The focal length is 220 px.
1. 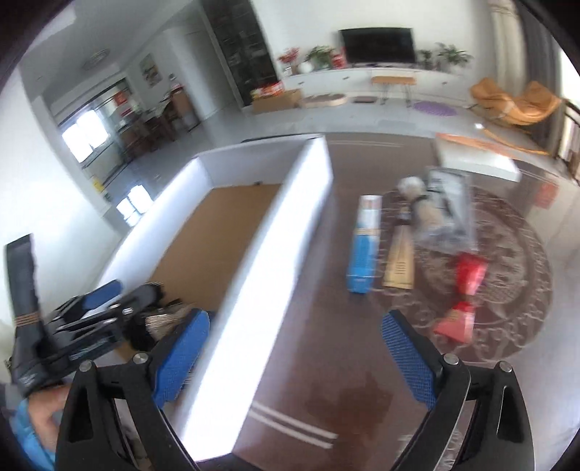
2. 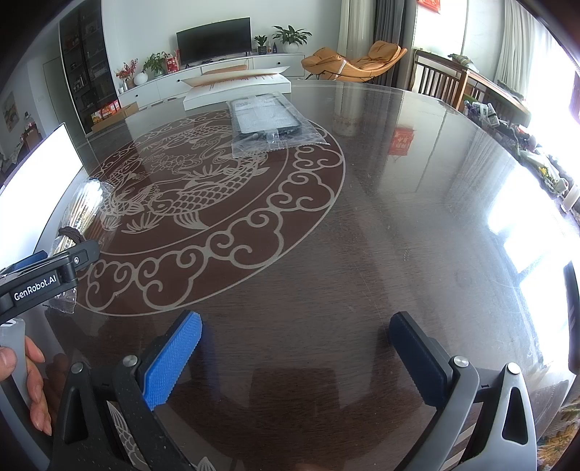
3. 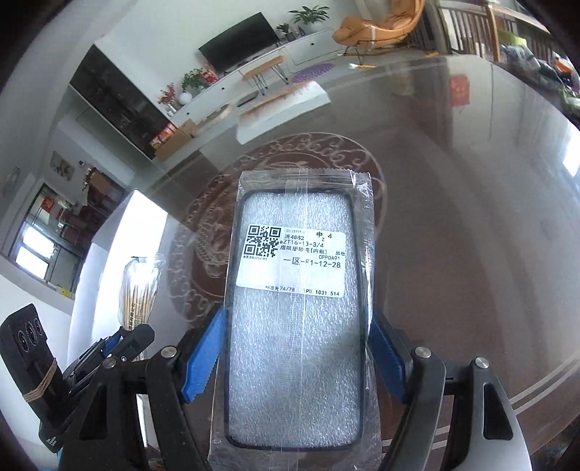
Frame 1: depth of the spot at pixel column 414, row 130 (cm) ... 145.3
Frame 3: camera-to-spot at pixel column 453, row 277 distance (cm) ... 15.2
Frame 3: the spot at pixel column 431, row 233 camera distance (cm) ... 17.7
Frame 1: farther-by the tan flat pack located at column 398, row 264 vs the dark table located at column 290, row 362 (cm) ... 4.0
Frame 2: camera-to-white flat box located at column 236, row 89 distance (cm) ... 31.7
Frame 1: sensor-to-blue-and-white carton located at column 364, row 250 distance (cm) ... 24.1
